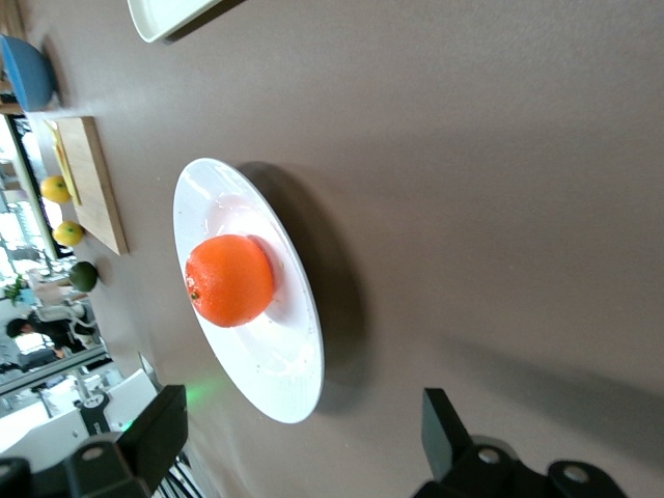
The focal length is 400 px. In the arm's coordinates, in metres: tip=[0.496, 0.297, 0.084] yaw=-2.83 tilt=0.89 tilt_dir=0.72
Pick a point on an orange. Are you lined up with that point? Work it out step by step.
Orange: at (229, 282)
Where the gripper would land if lowered vertically: (436, 313)
Error right in the image: about -0.147 m
Error up in the image: about -0.023 m (measured parallel to the ground, though from here the point appears above the landing spot)
Image right, in the arm's axes = (cos(yaw), sin(yaw)) = (cos(-2.83), sin(-2.83)) = (-0.952, -0.307)
Image up, in the arm's axes = (-sin(yaw), cos(yaw)) = (0.307, -0.952)
Move = error right * image right + error up * image up = -0.147 * (-0.952, -0.307) + (-0.023) * (0.307, -0.952) = (0.133, 0.067) m
Target = tip + move = (0.496, 0.297) + (0.133, 0.067) = (0.629, 0.364) m
Distance to move = sqrt(0.133^2 + 0.067^2) = 0.149 m
Lined up (within 0.02 m)? 0.149 >= 0.02, so no
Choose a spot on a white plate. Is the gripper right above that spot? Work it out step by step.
White plate: at (271, 355)
Where the gripper would land if lowered vertically: (436, 313)
Error right in the image: about -0.155 m
Error up in the image: about -0.114 m
Image right, in the arm's axes = (cos(yaw), sin(yaw)) = (cos(-2.83), sin(-2.83)) = (-0.952, -0.307)
Image up, in the arm's axes = (-sin(yaw), cos(yaw)) = (0.307, -0.952)
Move = error right * image right + error up * image up = -0.155 * (-0.952, -0.307) + (-0.114) * (0.307, -0.952) = (0.113, 0.156) m
Target = tip + move = (0.496, 0.297) + (0.113, 0.156) = (0.609, 0.453) m
Distance to move = sqrt(0.113^2 + 0.156^2) = 0.193 m
Lined up (within 0.02 m)? 0.193 >= 0.02, so no
